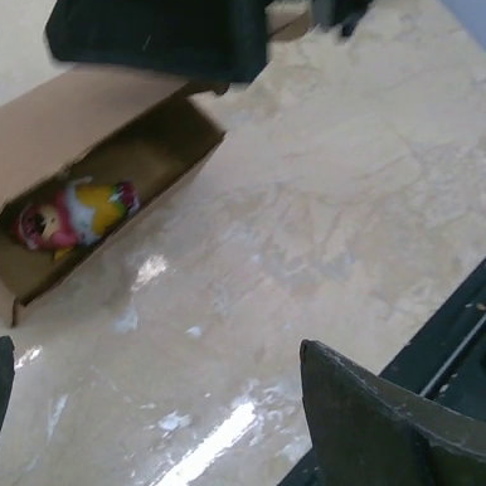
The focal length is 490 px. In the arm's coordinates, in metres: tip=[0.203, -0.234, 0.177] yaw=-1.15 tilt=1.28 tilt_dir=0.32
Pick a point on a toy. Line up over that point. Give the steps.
Toy: pixel (86, 210)
Spot straight below the gripper: (84, 416)
Gap right in the image ≈ -0.012 m
Gap up in the image ≈ 0.113 m
Image right, in the arm's axes = (cos(yaw), sin(yaw)) = (cos(-1.15), sin(-1.15)) = (0.408, -0.913)
Image up, in the arm's axes = (-sin(yaw), cos(yaw)) = (0.913, 0.408)
Move = gap right × image right + gap up × image up = -0.012 × (0.408, -0.913) + 0.113 × (0.913, 0.408) = (0.098, 0.057) m
Target = tip + move = (0.203, -0.234) + (0.098, 0.057) = (0.301, -0.177) m
Length of the move = √(0.098² + 0.057²) = 0.113 m
Lined up before the move (within 0.02 m)? 0.113 ≥ 0.02, so no
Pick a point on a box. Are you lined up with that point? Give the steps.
Box: pixel (111, 125)
Spot straight below the gripper: (84, 416)
Gap right in the image ≈ -0.010 m, ignoring height (the point only appears right of the landing spot because of the viewpoint)
Gap up in the image ≈ 0.127 m
Image right, in the arm's axes = (cos(yaw), sin(yaw)) = (cos(-1.15), sin(-1.15)) = (0.408, -0.913)
Image up, in the arm's axes = (-sin(yaw), cos(yaw)) = (0.913, 0.408)
Move = gap right × image right + gap up × image up = -0.010 × (0.408, -0.913) + 0.127 × (0.913, 0.408) = (0.112, 0.061) m
Target = tip + move = (0.203, -0.234) + (0.112, 0.061) = (0.315, -0.173) m
Length of the move = √(0.112² + 0.061²) = 0.128 m
Lined up (within 0.02 m)? 0.128 ≥ 0.02, so no
